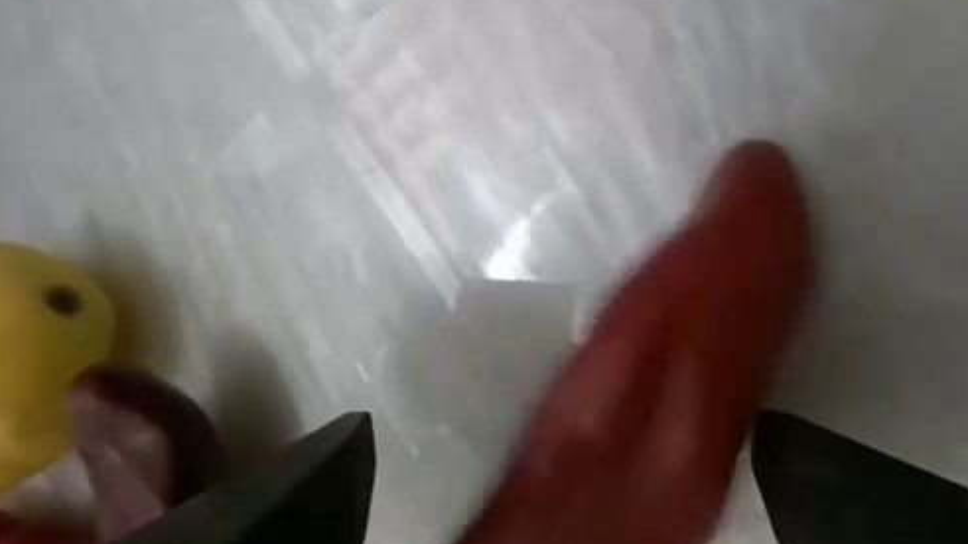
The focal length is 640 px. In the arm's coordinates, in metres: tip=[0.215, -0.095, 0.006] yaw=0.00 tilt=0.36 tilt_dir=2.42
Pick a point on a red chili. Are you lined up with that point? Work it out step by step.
Red chili: pixel (635, 464)
Going straight down, the gripper lands at: (564, 444)
Gap right in the image ≈ 0.013 m
Gap up in the image ≈ 0.000 m
Image right, in the arm's axes = (cos(yaw), sin(yaw)) = (cos(0.00), sin(0.00)) = (1.000, 0.000)
Image up, in the arm's axes = (-sin(yaw), cos(yaw)) = (0.000, 1.000)
Move = gap right × image right + gap up × image up = 0.013 × (1.000, 0.000) + 0.000 × (0.000, 1.000) = (0.013, 0.000) m
New position = tip + move = (0.215, -0.095) + (0.013, 0.000) = (0.228, -0.095) m
Length of the move = √(0.013² + 0.000²) = 0.013 m
Lined up (within 0.02 m)? 0.013 < 0.02, so yes
